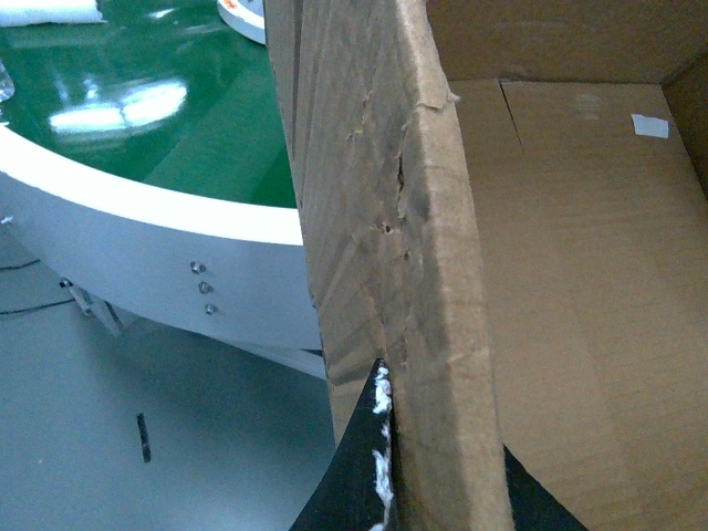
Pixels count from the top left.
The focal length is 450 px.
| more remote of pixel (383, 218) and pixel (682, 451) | Pixel (682, 451) |
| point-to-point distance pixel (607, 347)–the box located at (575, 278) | 0.045 metres |
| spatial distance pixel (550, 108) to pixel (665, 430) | 0.222 metres |
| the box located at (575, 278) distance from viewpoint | 0.278 metres |
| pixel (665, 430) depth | 0.260 metres |
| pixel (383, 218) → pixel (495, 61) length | 0.268 metres |
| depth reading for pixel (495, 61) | 0.296 metres |
